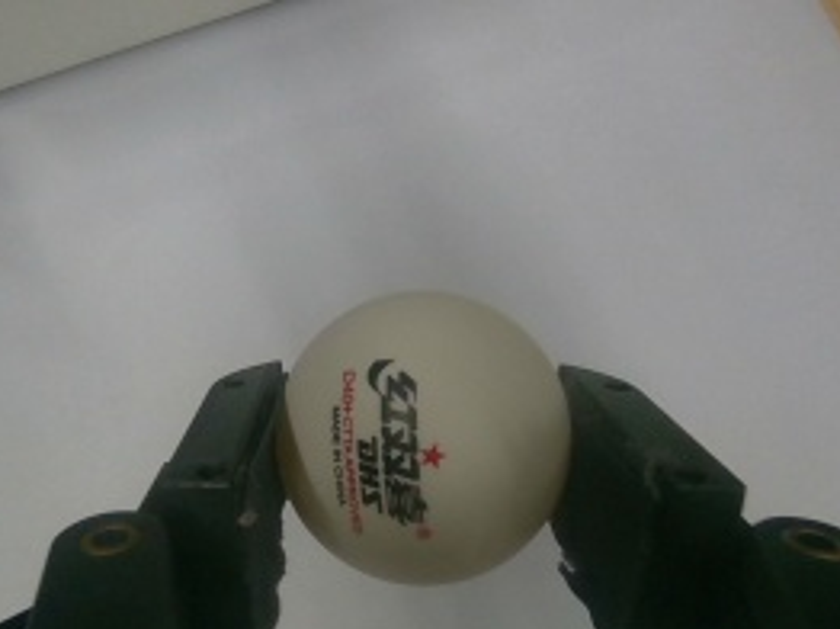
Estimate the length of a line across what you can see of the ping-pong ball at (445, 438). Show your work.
Real span ~ 3.7 cm
Edge pixels: (280, 438), (569, 438)
Span in the image = 569 - 280 = 289 px
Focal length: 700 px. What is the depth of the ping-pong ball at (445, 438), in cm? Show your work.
Distance from the camera = focal length * real span / span in the image = 700 * 3.7 / 289 = 9.0 cm
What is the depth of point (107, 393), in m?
0.24
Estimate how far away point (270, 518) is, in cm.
8.9
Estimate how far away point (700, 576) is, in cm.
7.3
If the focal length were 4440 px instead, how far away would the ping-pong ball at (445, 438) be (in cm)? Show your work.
Distance from the camera = focal length * real span / span in the image = 4440 * 3.7 / 289 = 56.8 cm
